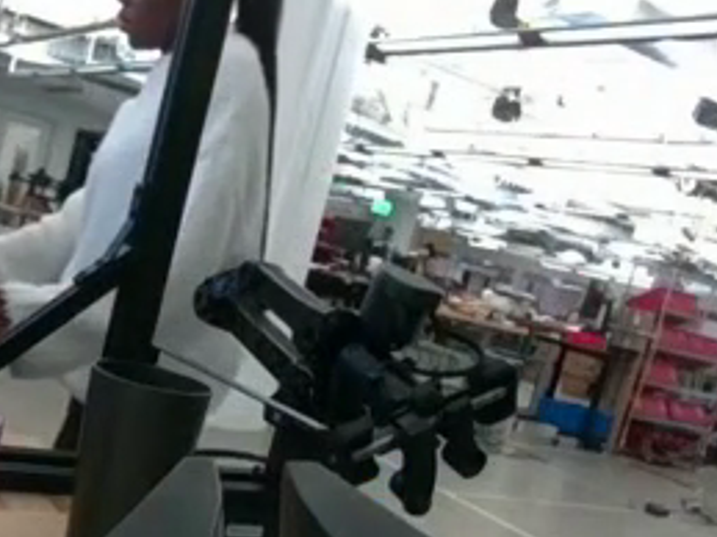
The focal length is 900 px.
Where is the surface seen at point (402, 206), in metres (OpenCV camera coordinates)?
(0.230, -0.361, 5.546)

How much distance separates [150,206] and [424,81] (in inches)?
191.89

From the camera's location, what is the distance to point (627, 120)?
548.2 cm

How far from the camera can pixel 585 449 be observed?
18.342 feet

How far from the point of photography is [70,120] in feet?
15.95

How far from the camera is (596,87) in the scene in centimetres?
547.8

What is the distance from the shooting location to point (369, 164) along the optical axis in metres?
5.53

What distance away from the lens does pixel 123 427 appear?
1.701 ft

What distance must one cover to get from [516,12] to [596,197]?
1189 millimetres

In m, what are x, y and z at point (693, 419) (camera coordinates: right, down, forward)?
(1.848, 0.871, 5.497)

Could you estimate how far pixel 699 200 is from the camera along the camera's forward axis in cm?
547.0

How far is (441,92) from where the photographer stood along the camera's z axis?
5526 mm

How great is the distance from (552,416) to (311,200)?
211.6 centimetres

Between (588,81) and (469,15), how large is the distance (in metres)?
0.78

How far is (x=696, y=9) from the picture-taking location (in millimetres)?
4918

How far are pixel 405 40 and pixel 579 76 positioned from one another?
995 mm

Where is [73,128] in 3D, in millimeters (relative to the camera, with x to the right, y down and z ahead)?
(-1588, -786, 4865)
